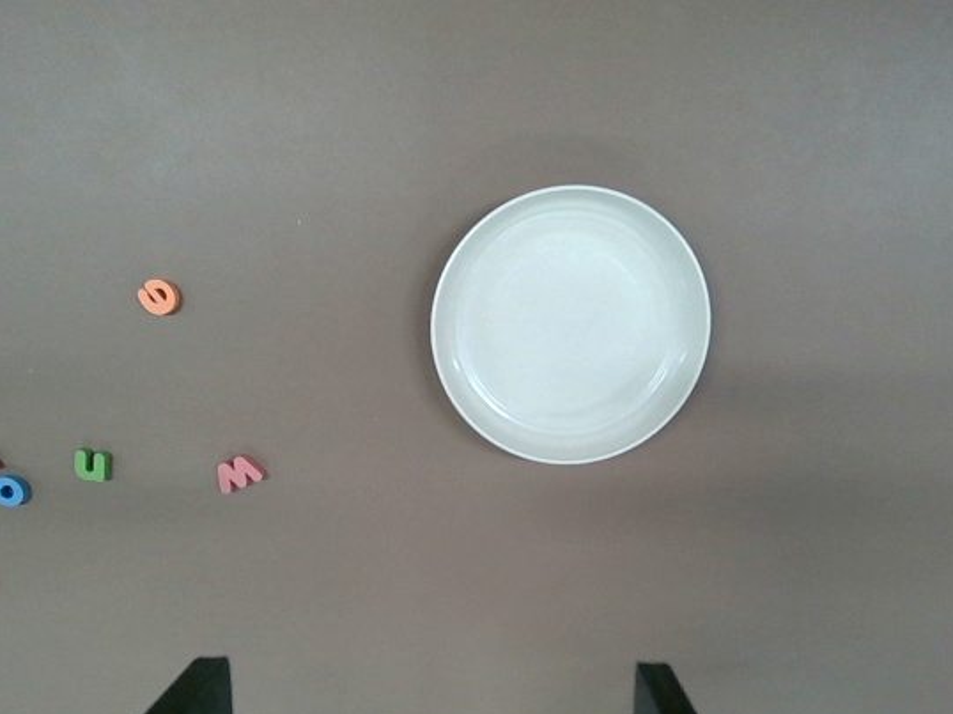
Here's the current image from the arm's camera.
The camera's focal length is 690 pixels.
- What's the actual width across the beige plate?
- 7.8 in
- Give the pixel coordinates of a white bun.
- I can't spot any white bun.
